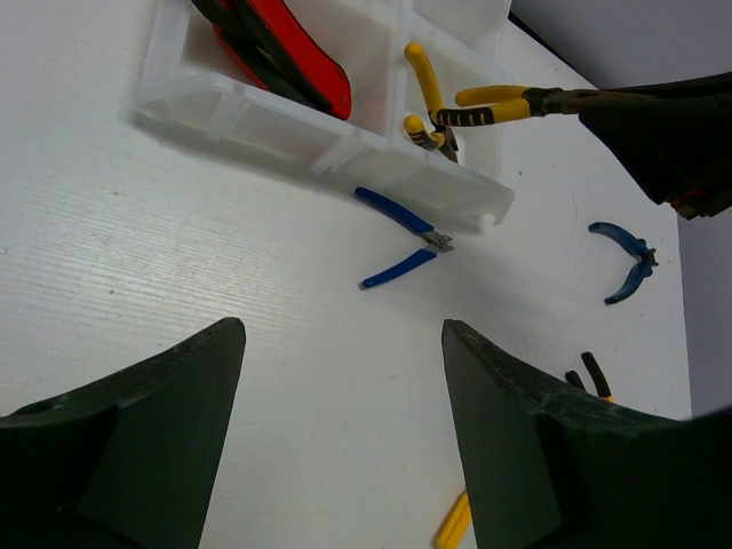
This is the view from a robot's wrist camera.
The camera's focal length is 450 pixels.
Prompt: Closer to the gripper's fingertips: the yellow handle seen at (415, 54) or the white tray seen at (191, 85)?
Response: the white tray

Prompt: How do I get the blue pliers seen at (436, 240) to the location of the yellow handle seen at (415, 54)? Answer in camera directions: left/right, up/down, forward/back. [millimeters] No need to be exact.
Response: 33 mm to the left, 139 mm up and 96 mm back

